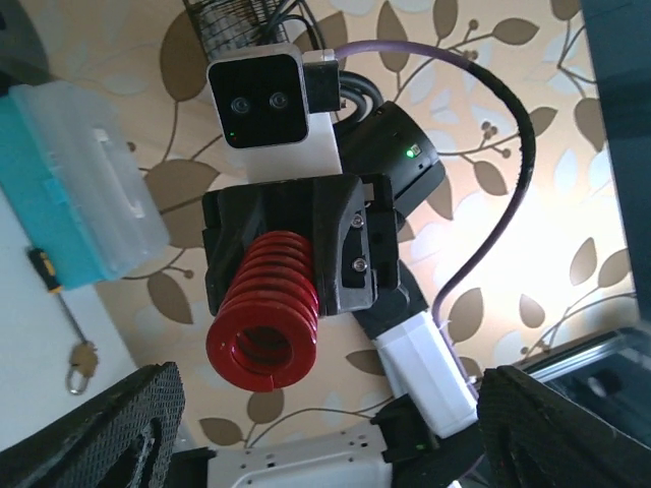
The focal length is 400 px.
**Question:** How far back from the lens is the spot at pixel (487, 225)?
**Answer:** ~746 millimeters

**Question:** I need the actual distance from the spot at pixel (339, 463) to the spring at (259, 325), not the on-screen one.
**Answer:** ~374 millimeters

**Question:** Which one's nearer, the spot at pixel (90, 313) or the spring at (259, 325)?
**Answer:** the spring at (259, 325)

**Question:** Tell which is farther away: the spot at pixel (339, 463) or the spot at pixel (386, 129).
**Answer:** the spot at pixel (339, 463)

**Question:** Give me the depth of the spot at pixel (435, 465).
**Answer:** ~408 millimeters

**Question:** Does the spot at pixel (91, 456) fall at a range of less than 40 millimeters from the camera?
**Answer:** no

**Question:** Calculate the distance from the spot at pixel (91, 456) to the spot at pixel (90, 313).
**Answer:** ~613 millimeters

